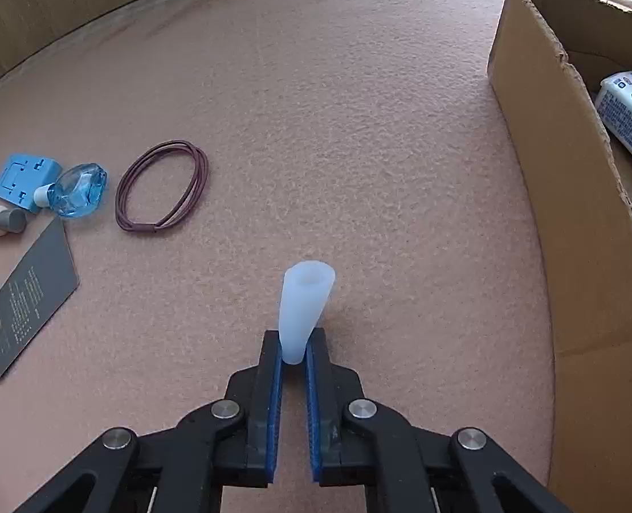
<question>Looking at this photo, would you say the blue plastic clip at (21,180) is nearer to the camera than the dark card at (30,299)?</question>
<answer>No</answer>
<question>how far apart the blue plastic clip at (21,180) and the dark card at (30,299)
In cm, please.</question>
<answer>~8.9 cm</answer>
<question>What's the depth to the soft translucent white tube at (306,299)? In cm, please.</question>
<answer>~10.9 cm</answer>
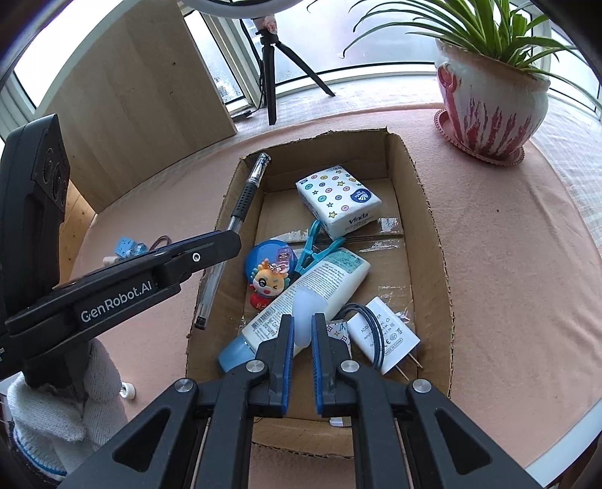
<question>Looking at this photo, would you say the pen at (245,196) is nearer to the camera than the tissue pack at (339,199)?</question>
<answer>Yes</answer>
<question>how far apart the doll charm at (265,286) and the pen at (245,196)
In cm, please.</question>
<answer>~7.3 cm</answer>
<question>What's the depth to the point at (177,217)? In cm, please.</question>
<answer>~33.0 cm</answer>
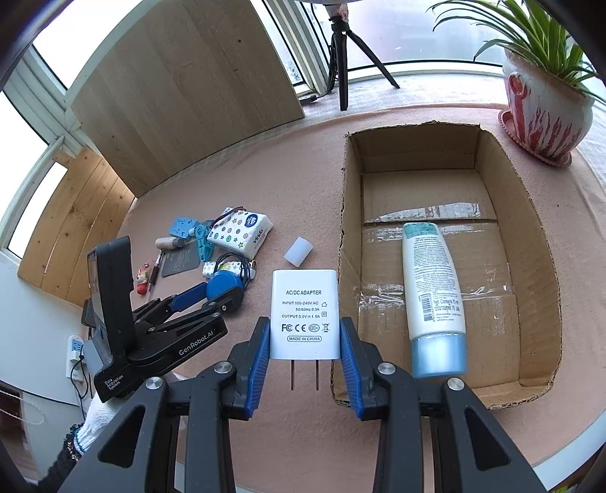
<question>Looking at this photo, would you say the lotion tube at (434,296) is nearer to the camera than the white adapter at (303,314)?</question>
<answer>No</answer>
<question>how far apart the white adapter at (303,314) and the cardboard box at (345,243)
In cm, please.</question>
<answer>~8.8 cm</answer>
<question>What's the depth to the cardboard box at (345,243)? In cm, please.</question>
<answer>~17.9 cm</answer>
